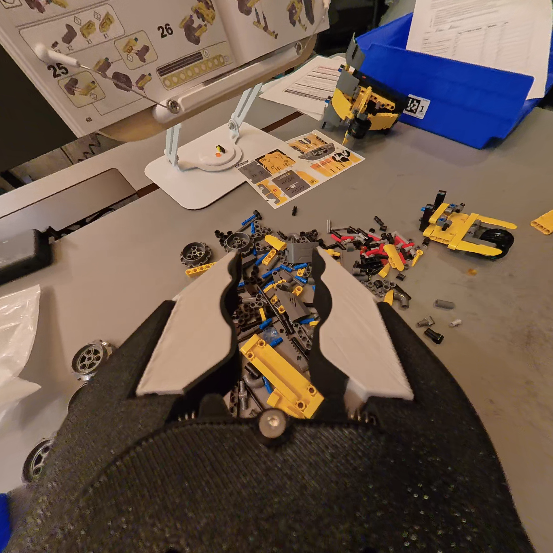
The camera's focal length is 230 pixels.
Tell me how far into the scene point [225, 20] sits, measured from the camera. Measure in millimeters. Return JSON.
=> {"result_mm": 241}
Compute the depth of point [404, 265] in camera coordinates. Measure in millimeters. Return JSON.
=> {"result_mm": 282}
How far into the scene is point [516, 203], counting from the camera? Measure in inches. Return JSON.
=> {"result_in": 12.9}
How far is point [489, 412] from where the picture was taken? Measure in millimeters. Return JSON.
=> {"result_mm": 203}
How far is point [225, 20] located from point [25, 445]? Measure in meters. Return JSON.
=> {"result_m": 0.451}
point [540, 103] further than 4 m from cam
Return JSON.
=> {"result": false}
